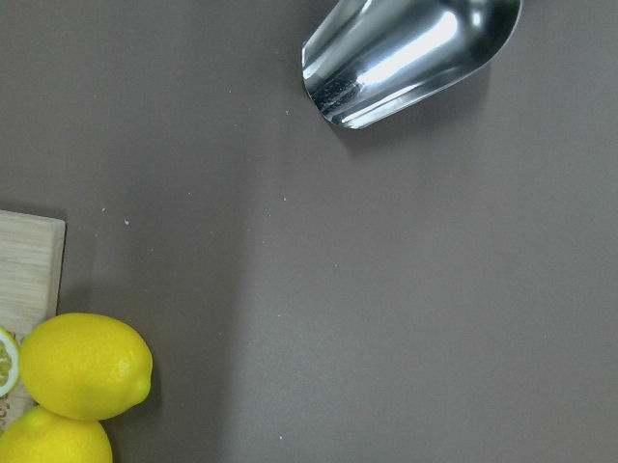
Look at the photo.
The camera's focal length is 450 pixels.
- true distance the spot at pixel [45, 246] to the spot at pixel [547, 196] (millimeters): 368
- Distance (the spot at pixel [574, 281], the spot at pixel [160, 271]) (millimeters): 309
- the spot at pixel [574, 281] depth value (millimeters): 332
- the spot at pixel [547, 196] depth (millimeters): 329
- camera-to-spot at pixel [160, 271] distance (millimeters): 336
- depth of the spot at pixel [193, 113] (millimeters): 329
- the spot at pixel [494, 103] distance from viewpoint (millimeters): 326
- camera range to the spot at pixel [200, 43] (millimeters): 326
